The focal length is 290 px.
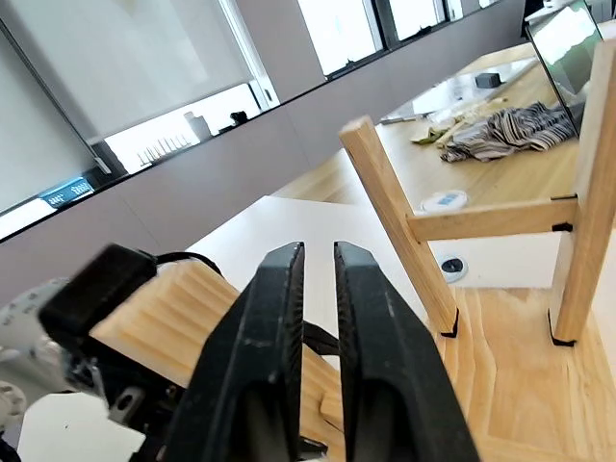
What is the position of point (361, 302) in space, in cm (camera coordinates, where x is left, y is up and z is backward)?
(-1.1, -1.4, -6.6)

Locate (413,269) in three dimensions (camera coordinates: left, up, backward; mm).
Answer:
(-84, -25, -247)

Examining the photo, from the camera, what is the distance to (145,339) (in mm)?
123

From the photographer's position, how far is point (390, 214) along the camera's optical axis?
0.218 m

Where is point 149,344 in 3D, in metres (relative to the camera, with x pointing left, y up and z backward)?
(0.069, -0.044, -0.124)

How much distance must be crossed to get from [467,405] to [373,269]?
0.224 m

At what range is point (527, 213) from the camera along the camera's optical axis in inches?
7.62

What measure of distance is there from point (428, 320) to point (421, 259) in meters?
0.119

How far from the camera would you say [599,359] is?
22.4 cm

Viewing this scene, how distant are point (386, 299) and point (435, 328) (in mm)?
278

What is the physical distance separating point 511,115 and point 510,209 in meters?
0.552

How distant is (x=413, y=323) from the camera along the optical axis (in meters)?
0.064

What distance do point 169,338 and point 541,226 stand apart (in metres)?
0.230

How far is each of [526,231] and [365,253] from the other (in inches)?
6.84

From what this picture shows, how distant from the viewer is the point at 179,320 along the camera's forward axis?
13.2cm

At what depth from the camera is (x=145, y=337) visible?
0.123 metres

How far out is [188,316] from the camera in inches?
5.33

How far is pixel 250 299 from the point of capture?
0.068m

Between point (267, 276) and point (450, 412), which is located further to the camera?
point (267, 276)
